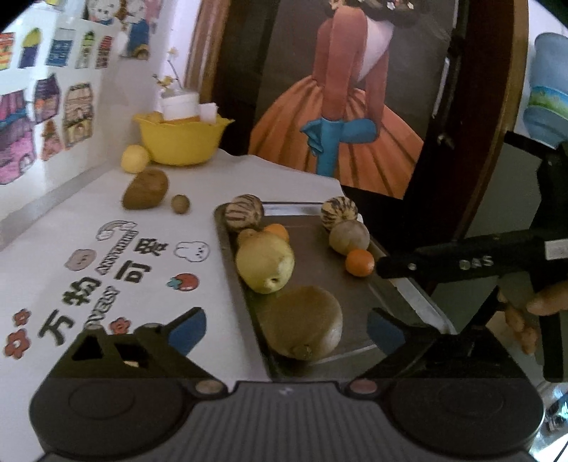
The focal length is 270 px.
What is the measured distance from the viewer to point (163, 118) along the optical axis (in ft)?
1.502

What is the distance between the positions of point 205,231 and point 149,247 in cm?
7.7

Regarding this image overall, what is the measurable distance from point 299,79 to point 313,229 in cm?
61.1

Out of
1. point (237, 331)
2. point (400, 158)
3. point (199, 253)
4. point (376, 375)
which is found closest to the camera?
point (376, 375)

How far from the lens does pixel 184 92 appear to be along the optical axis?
433 millimetres

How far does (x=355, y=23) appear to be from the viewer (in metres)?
0.601

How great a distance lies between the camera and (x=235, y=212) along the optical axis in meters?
0.315

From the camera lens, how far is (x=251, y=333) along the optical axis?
0.194 m

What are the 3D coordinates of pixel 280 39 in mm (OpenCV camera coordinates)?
(-18, -651, 642)

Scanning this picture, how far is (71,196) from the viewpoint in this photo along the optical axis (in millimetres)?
319

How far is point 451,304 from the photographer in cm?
74.7

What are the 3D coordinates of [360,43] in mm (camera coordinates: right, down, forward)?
(240, -652, 640)

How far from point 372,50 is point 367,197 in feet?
1.781

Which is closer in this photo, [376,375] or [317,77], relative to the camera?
[376,375]

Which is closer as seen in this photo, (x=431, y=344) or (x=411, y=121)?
(x=431, y=344)

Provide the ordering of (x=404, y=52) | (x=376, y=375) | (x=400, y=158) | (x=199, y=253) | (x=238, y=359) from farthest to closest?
(x=400, y=158) > (x=404, y=52) > (x=199, y=253) > (x=238, y=359) > (x=376, y=375)

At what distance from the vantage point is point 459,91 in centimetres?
68.4

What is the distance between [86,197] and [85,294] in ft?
0.745

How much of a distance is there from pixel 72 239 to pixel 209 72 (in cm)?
50.9

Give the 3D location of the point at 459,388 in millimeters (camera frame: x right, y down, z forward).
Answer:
(42, 34, 46)

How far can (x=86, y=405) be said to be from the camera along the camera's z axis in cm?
3.8

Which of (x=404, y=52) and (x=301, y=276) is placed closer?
(x=301, y=276)

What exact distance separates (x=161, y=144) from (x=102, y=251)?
288mm
